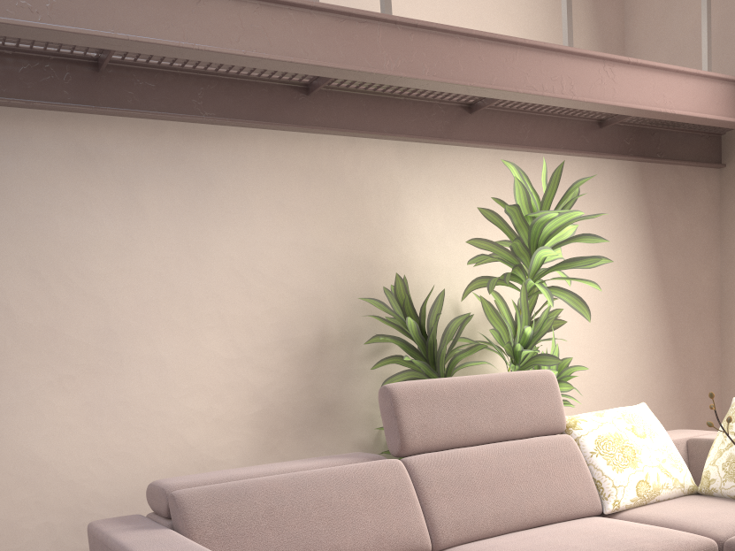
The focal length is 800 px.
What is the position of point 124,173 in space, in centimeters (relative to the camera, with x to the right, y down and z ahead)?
(-95, -38, 335)

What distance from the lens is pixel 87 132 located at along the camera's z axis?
331 centimetres

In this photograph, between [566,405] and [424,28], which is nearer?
[424,28]

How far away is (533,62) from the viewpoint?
3508 millimetres

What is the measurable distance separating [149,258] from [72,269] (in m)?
0.30

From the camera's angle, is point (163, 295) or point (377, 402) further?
point (377, 402)

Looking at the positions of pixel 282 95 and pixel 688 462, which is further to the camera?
pixel 282 95

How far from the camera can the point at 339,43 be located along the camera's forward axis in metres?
3.07

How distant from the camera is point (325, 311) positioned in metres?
3.70

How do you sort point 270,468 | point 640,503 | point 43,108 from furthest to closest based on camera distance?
point 43,108
point 640,503
point 270,468

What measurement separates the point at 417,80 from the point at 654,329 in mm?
2369

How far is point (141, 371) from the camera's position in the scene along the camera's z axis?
3266mm

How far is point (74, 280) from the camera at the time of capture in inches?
126

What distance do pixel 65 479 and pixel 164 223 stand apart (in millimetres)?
1096

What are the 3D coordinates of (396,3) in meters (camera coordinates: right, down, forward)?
(0.14, -1.24, 4.20)

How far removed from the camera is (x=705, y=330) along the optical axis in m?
4.96

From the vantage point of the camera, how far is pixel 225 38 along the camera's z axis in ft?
9.39

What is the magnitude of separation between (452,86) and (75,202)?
1.49m

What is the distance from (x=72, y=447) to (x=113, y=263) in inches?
29.0

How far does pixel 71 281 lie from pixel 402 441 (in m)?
1.44

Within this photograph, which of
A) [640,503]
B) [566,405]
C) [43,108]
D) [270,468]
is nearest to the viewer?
[270,468]

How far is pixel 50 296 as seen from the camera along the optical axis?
10.3ft

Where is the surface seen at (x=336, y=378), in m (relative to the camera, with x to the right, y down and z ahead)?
(-0.14, 0.46, 3.69)
